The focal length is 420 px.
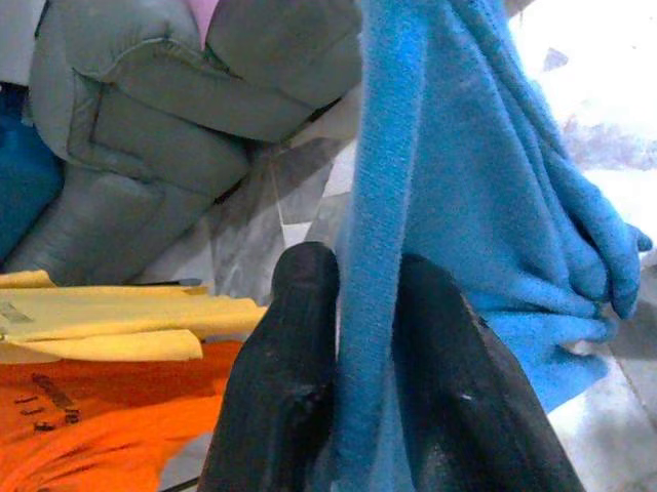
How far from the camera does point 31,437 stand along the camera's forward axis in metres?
0.457

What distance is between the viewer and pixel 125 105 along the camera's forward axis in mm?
824

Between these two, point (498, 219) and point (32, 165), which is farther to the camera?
point (32, 165)

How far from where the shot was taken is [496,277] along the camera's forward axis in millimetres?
119

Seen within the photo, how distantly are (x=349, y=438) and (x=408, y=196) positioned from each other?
0.042 meters

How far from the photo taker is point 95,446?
479 millimetres

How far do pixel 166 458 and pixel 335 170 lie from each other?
2.330 feet

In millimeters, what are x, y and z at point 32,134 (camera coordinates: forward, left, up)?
(913, 657, 247)

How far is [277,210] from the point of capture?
3.654 ft

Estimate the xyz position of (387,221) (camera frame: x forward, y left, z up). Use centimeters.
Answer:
(6.7, -0.9, 0.4)

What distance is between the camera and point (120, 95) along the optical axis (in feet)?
2.640

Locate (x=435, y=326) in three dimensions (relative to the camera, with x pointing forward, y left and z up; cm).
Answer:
(6.8, -1.7, -1.3)

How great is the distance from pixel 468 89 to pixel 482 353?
0.055 meters

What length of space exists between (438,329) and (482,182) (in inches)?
1.95

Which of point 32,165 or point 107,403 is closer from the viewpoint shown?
point 107,403

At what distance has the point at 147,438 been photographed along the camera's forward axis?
52.0 cm

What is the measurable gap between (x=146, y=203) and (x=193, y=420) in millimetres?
597

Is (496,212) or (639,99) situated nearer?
(496,212)

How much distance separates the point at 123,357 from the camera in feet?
1.704

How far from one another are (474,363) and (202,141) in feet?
3.249

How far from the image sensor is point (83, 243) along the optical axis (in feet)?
3.433

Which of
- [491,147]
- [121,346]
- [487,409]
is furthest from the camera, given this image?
[121,346]

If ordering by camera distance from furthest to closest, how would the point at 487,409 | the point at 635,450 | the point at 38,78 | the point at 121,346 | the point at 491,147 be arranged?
1. the point at 38,78
2. the point at 635,450
3. the point at 121,346
4. the point at 491,147
5. the point at 487,409
